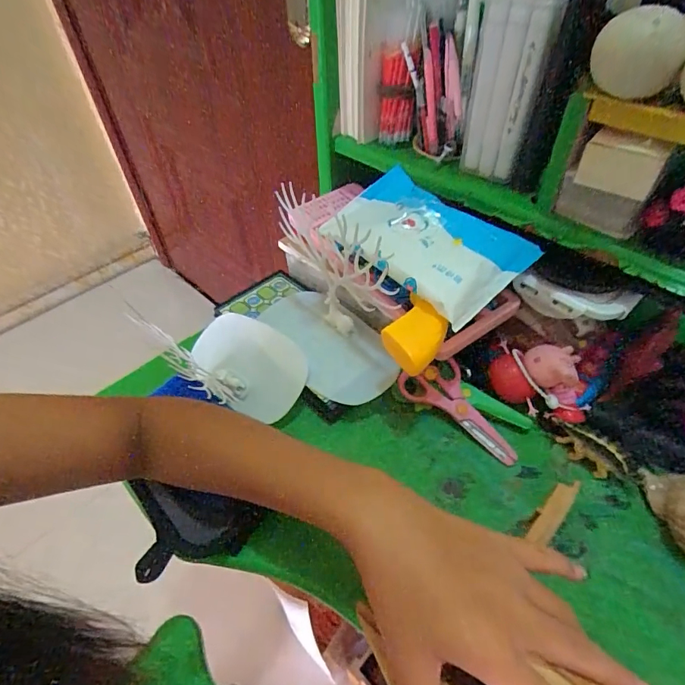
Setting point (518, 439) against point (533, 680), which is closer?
point (533, 680)

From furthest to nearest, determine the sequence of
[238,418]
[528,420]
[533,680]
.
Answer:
[528,420] > [238,418] > [533,680]

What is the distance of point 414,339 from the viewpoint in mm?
341

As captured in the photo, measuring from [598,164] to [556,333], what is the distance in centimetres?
15.9

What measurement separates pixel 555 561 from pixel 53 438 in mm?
313

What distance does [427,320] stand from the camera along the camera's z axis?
1.133ft

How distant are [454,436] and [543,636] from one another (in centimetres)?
18.9

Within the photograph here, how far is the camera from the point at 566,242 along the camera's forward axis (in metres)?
0.356

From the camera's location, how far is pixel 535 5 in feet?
1.028

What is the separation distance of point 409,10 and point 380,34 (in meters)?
0.048

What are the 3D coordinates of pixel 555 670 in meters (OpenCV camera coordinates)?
(0.102, 0.157, 0.206)

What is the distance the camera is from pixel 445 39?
1.199 ft

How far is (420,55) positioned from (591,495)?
415 millimetres

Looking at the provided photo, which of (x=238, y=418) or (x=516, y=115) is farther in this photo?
(x=516, y=115)

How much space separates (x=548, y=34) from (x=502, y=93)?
5.1 centimetres

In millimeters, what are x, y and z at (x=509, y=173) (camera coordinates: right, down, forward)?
(149, -151, 383)

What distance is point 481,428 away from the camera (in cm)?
38.7

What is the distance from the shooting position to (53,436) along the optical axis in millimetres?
274

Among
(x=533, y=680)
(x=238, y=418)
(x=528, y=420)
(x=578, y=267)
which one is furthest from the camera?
(x=528, y=420)

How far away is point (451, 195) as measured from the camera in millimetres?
415

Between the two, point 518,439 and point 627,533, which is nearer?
point 627,533

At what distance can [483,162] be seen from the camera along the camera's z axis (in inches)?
15.52

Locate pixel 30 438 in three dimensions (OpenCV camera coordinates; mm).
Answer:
(-193, 59, 266)
